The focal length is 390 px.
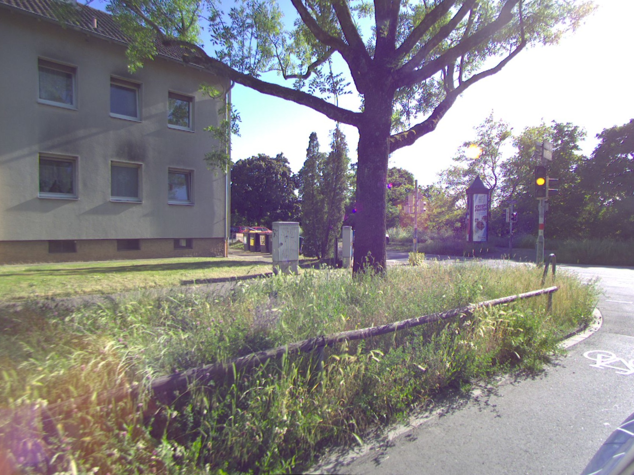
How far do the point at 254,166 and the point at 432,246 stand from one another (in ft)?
105

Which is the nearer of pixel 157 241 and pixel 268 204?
pixel 157 241

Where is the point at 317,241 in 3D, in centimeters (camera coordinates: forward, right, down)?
(1601, 1, 14)

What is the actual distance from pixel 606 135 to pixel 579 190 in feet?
22.8

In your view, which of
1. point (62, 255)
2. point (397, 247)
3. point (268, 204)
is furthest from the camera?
point (268, 204)

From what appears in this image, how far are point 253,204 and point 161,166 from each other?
137 feet

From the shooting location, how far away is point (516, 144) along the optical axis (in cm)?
3576

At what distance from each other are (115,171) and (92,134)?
1.35 meters

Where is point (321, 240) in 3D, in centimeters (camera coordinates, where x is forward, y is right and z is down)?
(1654, 17, 11)

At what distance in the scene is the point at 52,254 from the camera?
39.8 ft

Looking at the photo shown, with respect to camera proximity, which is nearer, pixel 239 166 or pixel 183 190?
pixel 183 190

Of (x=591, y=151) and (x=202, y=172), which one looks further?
(x=591, y=151)

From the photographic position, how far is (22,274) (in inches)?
351

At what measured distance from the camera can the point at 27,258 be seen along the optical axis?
11696 mm

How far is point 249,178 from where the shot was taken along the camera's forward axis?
5346 cm

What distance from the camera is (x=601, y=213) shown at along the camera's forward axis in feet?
107

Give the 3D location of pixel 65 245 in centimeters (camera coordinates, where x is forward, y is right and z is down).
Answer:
(1248, -802, 24)

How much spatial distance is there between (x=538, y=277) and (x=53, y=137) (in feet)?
44.6

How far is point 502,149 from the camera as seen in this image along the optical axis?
1466 inches

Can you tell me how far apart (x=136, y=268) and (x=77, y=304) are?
4.38m

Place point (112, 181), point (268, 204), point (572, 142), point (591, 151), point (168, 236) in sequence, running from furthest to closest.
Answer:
point (268, 204) > point (572, 142) > point (591, 151) > point (168, 236) > point (112, 181)

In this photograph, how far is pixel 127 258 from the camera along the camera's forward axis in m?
13.5

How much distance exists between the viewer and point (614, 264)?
19.8m
